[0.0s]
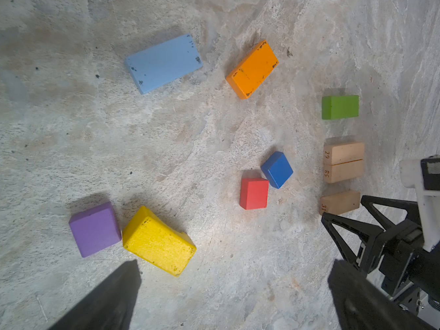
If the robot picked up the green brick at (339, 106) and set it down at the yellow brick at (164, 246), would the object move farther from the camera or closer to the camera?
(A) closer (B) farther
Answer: (A)
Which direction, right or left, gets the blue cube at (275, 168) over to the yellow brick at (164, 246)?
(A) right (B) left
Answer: (B)
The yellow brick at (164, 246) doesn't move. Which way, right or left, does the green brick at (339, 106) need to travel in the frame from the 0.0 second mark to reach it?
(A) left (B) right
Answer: (A)
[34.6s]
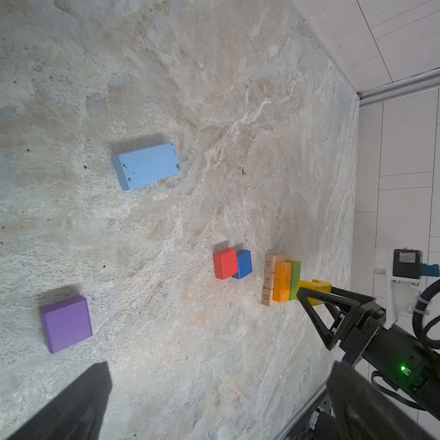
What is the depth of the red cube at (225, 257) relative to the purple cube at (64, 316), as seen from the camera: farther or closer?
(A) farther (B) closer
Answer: (A)
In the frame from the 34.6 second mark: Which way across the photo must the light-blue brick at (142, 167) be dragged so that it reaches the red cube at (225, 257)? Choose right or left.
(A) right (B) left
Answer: (A)
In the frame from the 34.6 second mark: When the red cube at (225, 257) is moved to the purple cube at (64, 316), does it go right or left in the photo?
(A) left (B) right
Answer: (A)
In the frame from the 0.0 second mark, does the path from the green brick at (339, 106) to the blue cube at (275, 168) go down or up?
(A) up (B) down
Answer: (B)
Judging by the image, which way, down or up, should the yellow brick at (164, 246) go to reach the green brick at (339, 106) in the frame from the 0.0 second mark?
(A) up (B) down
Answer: (A)
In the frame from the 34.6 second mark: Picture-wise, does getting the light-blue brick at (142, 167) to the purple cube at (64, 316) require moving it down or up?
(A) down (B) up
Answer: (A)
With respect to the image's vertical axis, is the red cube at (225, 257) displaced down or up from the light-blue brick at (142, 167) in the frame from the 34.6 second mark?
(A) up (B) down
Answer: (B)
